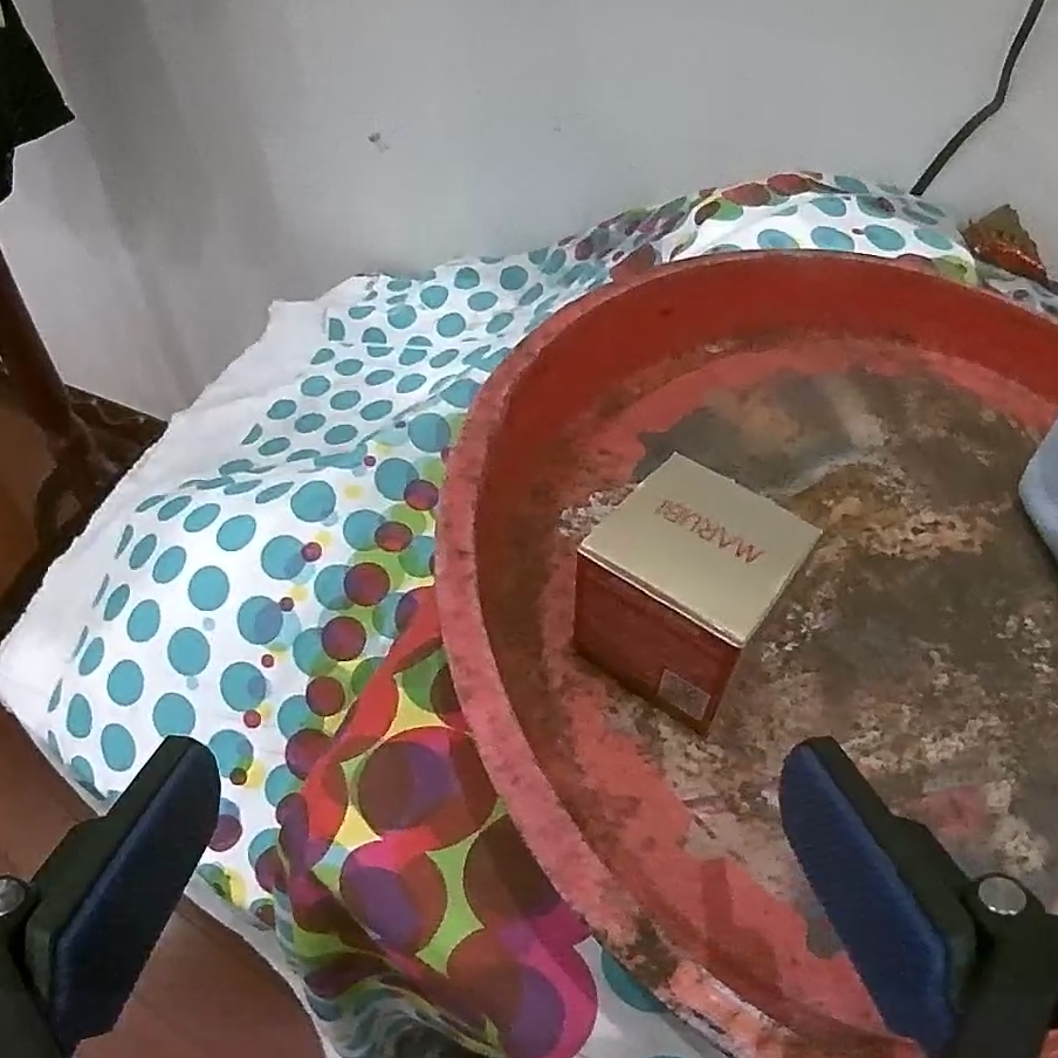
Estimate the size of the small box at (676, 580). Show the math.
Actual size ≈ 5.7 cm
Opposite edges: (619, 679), (734, 482)
Size in pixels = √((734 − 619)² + (679 − 482)²) = 228 px
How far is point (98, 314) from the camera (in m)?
1.00
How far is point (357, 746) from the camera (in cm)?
18.0
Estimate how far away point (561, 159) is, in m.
0.50
